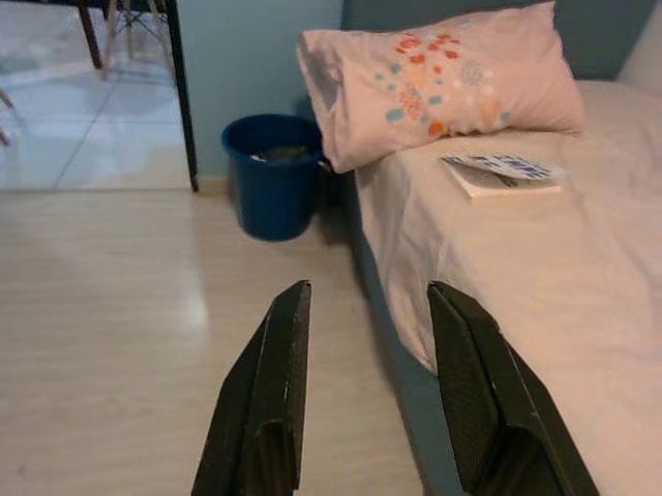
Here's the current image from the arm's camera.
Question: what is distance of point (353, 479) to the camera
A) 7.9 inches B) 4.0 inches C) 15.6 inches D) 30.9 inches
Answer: D

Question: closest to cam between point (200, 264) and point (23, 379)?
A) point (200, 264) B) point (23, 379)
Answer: B

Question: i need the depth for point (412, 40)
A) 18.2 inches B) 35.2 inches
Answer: B

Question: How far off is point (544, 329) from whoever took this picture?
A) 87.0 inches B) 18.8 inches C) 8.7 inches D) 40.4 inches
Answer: B

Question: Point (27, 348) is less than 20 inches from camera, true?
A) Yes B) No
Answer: B

